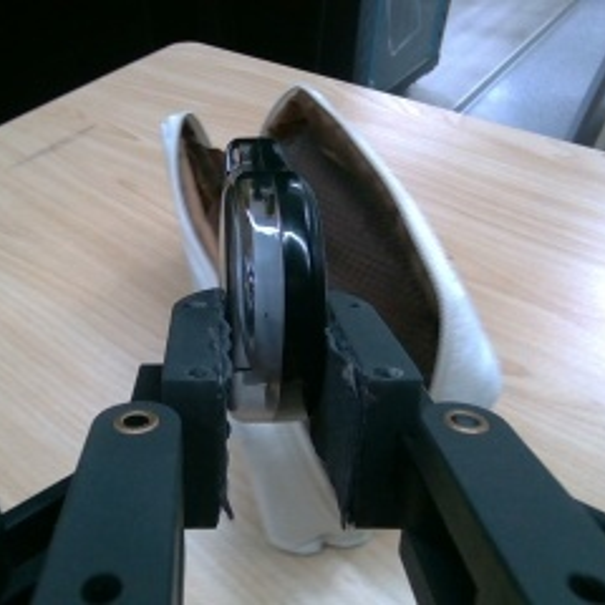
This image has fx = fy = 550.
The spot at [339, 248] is 73 mm above the table.
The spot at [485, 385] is 88 mm above the table.
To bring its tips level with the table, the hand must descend 147 mm.
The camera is 232 mm above the table.
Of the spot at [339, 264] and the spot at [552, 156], the spot at [339, 264] is higher.
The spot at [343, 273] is 66 mm above the table.
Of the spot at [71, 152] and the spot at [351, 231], the spot at [71, 152] is lower.
